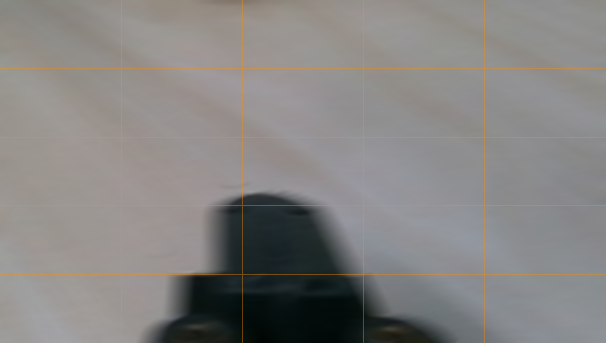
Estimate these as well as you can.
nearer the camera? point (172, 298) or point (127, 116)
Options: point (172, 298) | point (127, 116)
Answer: point (172, 298)
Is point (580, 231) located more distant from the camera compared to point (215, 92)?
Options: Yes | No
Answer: No
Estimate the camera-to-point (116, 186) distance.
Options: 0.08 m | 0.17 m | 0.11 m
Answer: 0.17 m
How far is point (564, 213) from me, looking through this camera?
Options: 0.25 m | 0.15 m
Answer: 0.15 m
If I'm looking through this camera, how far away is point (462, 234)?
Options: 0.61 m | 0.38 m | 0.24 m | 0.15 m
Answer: 0.15 m
